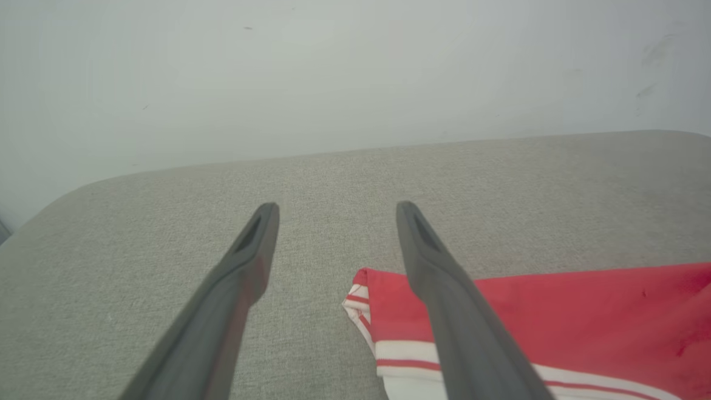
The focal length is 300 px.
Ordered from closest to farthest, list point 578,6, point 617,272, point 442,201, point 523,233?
1. point 617,272
2. point 523,233
3. point 442,201
4. point 578,6

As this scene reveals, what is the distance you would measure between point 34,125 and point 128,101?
18.2cm

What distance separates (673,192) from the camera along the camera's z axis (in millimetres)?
330

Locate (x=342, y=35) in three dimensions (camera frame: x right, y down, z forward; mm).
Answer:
(-21, -283, 500)

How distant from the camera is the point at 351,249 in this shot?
0.866 ft

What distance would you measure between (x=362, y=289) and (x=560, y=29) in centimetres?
64.6

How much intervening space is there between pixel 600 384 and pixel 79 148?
2.546ft

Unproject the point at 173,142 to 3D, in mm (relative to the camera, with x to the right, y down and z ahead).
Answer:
(-344, -109, 554)

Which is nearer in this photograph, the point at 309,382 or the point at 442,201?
the point at 309,382

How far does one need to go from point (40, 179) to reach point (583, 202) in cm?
89.1

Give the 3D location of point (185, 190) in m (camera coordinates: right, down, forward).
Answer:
(-0.207, -0.011, 0.358)

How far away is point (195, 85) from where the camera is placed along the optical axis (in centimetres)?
50.5

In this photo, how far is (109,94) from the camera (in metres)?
0.488

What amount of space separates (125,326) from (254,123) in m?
0.424

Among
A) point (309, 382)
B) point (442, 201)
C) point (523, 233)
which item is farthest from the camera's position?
point (442, 201)

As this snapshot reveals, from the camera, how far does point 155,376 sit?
5.3 centimetres

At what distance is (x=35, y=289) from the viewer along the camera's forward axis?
240 millimetres

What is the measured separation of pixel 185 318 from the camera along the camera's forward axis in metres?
0.063

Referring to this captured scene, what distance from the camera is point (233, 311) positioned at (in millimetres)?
68

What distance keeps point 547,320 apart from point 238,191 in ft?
1.048

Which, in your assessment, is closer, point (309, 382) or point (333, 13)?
point (309, 382)

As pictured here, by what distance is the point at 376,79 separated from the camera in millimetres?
551
